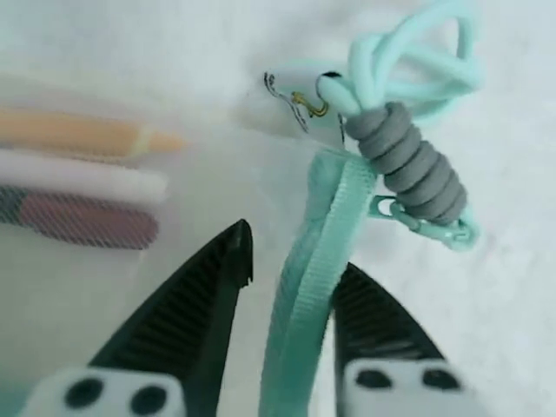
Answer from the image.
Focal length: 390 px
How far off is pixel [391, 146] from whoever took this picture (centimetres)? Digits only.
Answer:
10.1
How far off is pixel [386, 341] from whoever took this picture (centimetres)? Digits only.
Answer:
8.9
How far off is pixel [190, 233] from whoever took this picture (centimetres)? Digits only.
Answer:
15.9
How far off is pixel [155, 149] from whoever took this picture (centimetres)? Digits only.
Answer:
15.7
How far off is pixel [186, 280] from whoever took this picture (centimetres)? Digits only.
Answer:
10.9
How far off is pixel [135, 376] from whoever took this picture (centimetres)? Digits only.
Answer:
7.6
